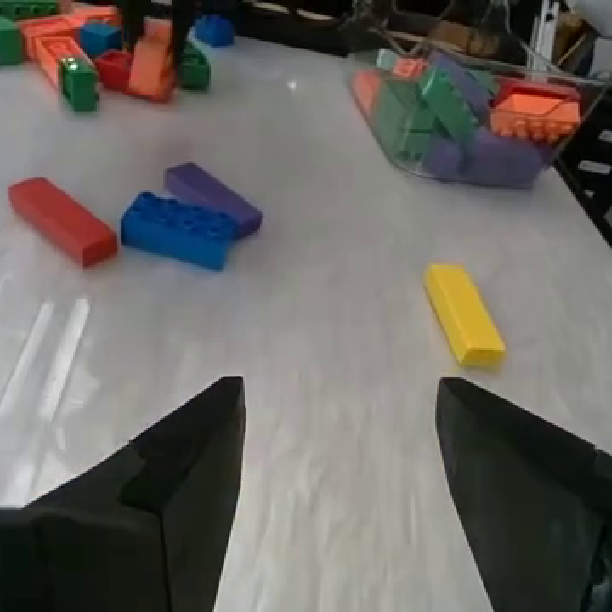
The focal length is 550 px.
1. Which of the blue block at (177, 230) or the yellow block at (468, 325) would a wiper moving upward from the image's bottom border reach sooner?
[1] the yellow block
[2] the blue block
[1]
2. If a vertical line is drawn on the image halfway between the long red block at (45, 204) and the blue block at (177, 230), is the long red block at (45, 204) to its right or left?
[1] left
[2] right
[1]
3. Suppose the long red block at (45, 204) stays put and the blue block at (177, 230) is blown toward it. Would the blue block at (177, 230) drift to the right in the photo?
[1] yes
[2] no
[2]
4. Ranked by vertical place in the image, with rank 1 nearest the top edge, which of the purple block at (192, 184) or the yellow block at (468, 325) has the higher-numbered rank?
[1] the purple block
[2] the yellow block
[2]
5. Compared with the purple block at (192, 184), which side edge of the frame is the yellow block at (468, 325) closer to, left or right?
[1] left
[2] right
[2]
